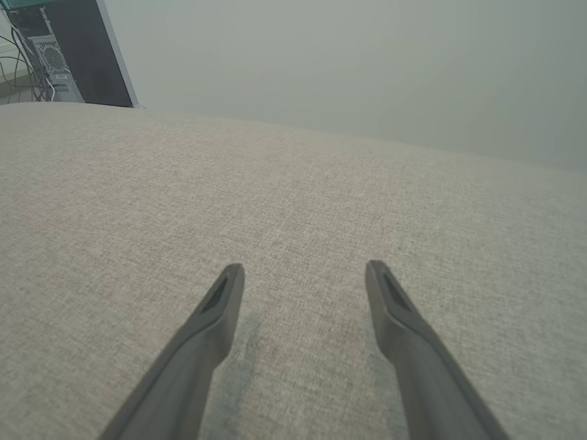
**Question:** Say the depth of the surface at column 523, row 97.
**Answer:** 16.9 in.

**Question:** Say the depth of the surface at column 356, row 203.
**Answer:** 7.1 in.

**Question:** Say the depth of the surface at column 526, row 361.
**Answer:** 4.1 in.

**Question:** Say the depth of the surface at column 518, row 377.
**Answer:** 3.9 in.

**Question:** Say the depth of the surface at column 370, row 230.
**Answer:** 6.3 in.

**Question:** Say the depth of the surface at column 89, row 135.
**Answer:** 11.5 in.

